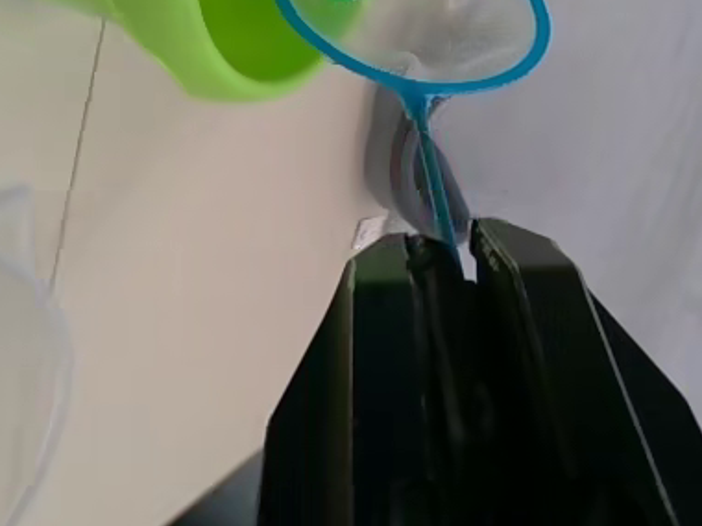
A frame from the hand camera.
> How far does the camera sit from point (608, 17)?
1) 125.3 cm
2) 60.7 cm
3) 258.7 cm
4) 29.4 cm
2)
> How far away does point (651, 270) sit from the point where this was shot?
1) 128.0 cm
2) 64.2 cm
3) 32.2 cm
2)
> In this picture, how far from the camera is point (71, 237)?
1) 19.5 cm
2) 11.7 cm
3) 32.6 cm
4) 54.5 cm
3)
